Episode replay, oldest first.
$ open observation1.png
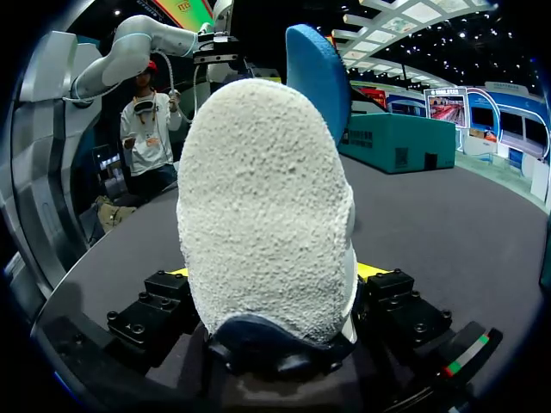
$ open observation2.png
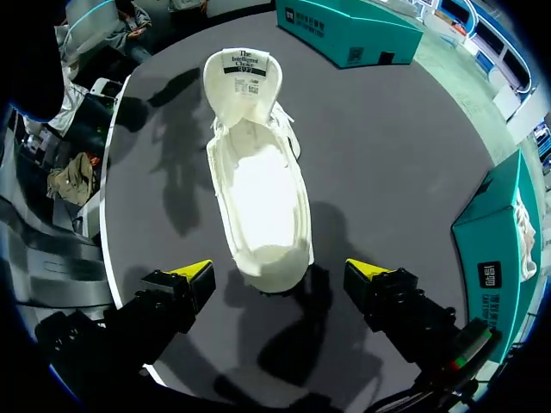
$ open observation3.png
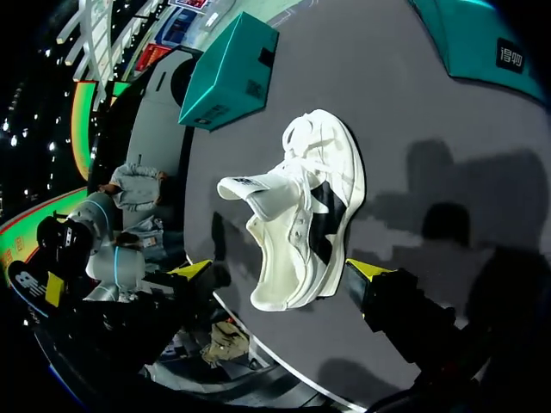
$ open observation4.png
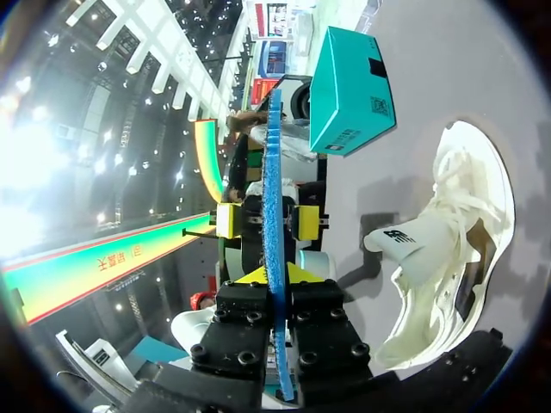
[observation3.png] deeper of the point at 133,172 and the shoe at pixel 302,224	point at 133,172
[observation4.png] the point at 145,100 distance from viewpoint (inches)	155.6
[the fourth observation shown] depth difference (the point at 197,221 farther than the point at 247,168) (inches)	148.9
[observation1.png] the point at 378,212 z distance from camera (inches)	8.7
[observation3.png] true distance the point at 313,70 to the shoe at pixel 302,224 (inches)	12.3
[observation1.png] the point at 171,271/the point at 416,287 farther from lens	point at 171,271
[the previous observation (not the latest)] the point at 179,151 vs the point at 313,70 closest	point at 313,70
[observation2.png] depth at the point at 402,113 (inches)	11.0
